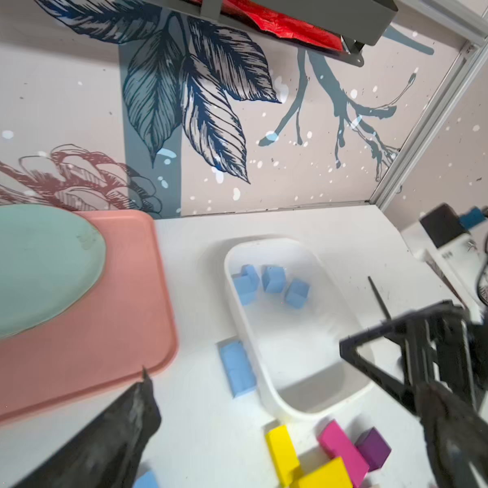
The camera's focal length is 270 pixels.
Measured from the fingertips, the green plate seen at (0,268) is 16.8 inches away.
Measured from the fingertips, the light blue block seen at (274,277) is 13.8 inches away.
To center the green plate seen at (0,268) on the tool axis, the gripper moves 13.8 inches to the left and 3.8 inches down.
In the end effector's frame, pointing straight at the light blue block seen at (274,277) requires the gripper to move down.
